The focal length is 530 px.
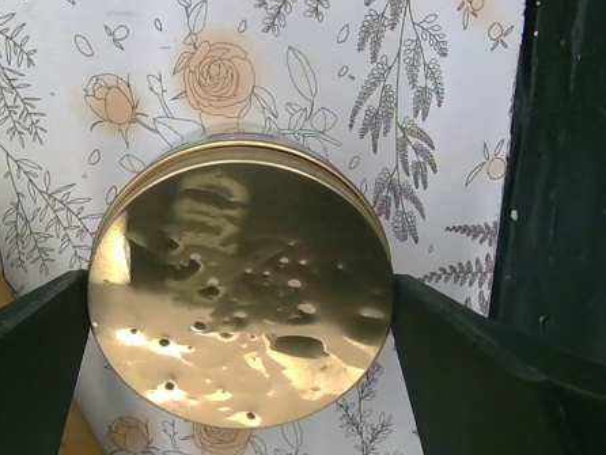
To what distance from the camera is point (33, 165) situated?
7.37 inches

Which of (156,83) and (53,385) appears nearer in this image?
(53,385)

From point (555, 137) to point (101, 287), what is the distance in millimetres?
185

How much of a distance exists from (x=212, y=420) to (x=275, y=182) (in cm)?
7.4

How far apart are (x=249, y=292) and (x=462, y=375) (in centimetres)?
5.6

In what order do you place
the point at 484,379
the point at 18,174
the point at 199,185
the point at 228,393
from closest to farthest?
the point at 484,379 < the point at 199,185 < the point at 228,393 < the point at 18,174

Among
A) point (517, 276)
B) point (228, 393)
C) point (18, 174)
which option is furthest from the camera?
point (517, 276)

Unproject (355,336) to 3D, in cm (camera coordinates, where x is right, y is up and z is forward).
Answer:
(1.4, -2.9, 14.6)

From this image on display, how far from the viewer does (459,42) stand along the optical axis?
0.672 ft

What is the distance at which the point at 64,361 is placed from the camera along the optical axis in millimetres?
122

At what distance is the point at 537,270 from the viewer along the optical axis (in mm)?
238

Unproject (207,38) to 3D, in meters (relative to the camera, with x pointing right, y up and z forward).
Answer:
(-0.034, 0.068, 0.187)

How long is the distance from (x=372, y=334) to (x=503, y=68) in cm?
12.4

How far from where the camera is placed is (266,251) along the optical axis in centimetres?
13.4

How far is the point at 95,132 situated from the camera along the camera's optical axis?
0.618 ft

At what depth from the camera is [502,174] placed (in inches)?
8.74

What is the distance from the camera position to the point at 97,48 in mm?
181

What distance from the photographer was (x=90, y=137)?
0.19 m

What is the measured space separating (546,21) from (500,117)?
1.55 inches

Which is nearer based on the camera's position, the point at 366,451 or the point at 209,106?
the point at 209,106

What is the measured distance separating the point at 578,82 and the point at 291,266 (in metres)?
0.15

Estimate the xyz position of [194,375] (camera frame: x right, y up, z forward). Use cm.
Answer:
(-3.0, -4.1, 14.6)

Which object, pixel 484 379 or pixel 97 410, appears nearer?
pixel 484 379
